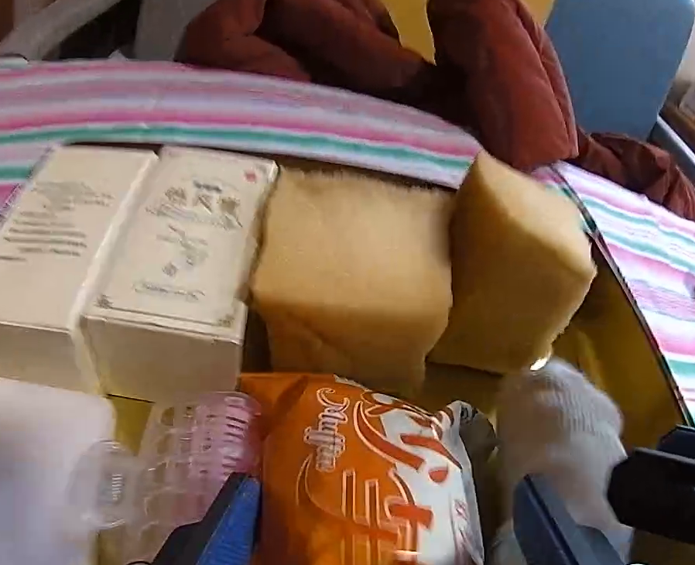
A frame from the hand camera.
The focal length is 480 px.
A string stretched from the spot at pixel x=324, y=331 to the spot at pixel x=131, y=379 would measure 6.6 cm.
The distance separating the spot at pixel x=229, y=370 and the spot at pixel x=255, y=10 is roughly 32.4 cm.
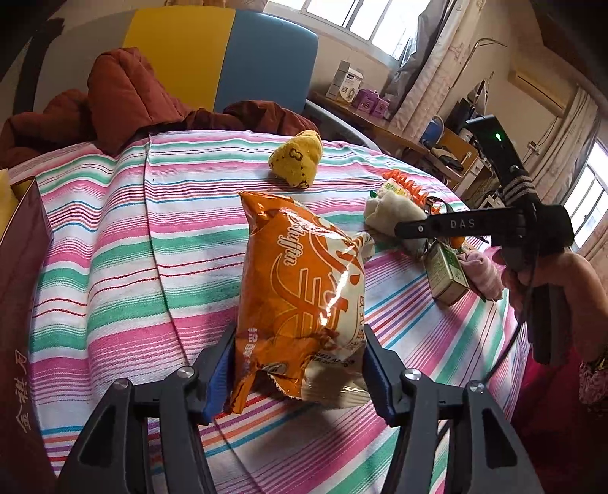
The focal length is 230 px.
A string stretched from the spot at pixel x=183, y=330 to the spot at pixel x=167, y=147 would measure 23.7 cm.
The distance separating the spot at pixel x=108, y=201 and the spot at pixel x=107, y=198 is roughly 1.0 cm.
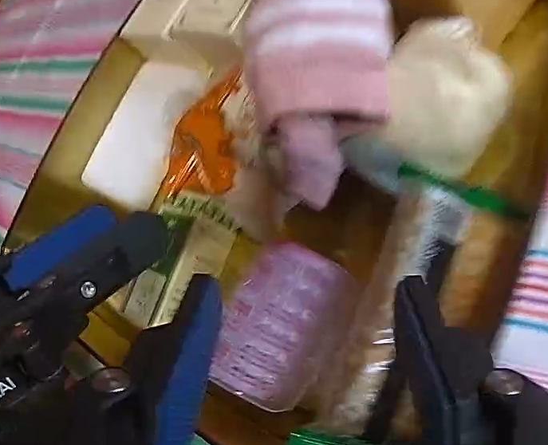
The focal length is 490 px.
A string stretched from the spot at pixel x=108, y=168 to the spot at pixel x=498, y=387 would measure 27.4 cm.
The distance separating the spot at pixel x=44, y=93 and the spot at pixel x=429, y=240 is roughly 40.8 cm.
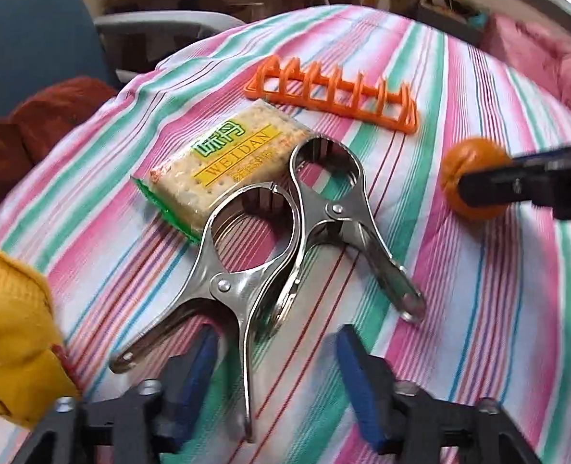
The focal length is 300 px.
A string stretched from the spot at pixel x=120, y=84 to the spot at pixel x=312, y=266 would measure 78.2 cm.
The distance separating the spot at pixel x=90, y=421 and the spot at pixel x=528, y=238 is roughly 24.4 cm.
